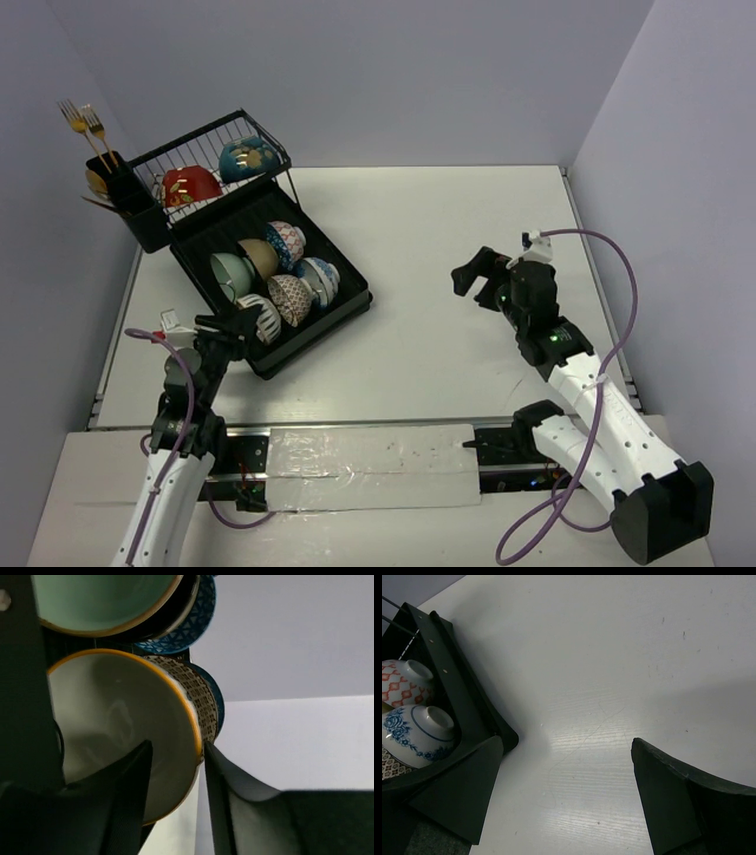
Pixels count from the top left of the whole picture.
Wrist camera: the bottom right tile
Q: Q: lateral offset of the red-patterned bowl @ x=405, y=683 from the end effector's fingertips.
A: Left by 0.280 metres.
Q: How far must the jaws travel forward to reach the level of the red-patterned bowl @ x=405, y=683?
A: 0.202 metres.
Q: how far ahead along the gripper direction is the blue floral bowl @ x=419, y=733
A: 0.103 metres.
